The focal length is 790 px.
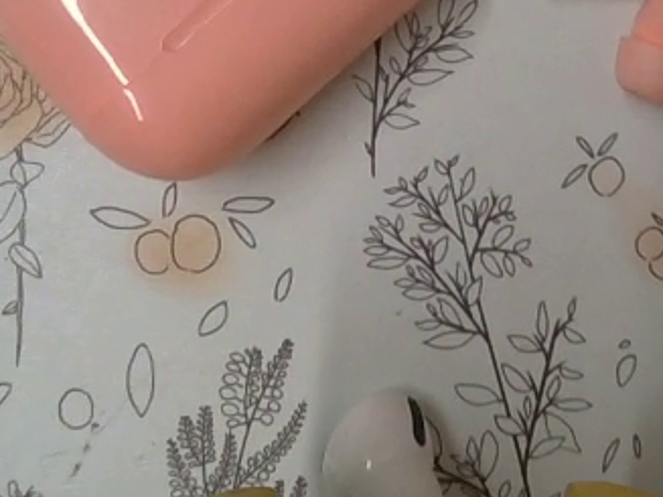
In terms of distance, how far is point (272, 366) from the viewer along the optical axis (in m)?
0.126

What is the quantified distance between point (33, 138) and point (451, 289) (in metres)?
0.068

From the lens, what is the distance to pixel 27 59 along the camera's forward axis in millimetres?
105

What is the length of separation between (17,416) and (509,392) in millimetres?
77

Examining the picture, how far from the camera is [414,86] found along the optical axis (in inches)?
4.69

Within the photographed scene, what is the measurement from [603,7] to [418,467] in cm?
7.6

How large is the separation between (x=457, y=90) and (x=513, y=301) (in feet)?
0.111

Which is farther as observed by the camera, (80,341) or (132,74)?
(80,341)

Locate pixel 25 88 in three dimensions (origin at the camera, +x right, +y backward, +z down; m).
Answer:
(-0.046, -0.123, -0.024)

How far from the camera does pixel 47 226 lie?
0.126 meters

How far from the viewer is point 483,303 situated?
0.122m

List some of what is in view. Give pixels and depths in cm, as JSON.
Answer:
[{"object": "loose white earbud", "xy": [384, 491], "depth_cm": 12.3}, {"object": "pink earbud", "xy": [661, 9], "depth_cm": 10.4}]

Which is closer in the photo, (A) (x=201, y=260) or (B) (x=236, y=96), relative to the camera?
(B) (x=236, y=96)

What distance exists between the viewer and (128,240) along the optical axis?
0.125m

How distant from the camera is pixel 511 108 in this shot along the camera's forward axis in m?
0.118

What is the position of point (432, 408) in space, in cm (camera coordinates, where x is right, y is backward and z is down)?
(1.6, -12.5, 2.5)

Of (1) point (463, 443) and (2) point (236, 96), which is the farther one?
(1) point (463, 443)

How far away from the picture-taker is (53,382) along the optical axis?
5.07 inches
